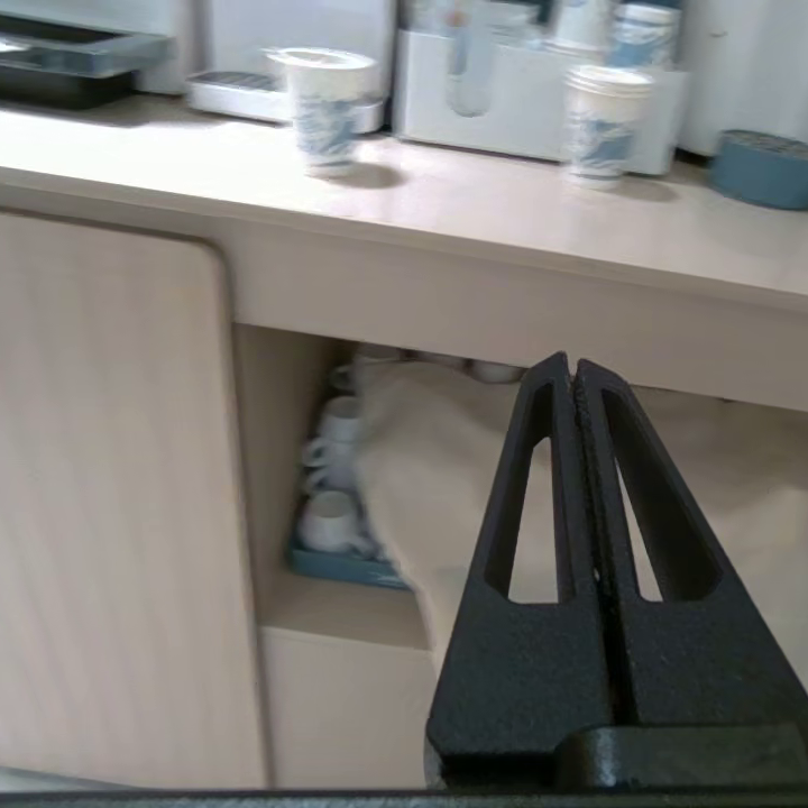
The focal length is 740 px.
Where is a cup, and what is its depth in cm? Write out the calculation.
Location: (611, 91)
Edges: (567, 121), (635, 133)
Size in the image = √((635 - 567)² + (133 - 121)²) = 69 px
Physical size ≈ 6.4 cm
Depth = focal length · physical size / size in the image = 740 · 6.4 / 69 = 68.6 cm
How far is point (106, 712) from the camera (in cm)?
90.9
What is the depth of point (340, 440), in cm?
87.9
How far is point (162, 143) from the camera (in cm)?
63.8
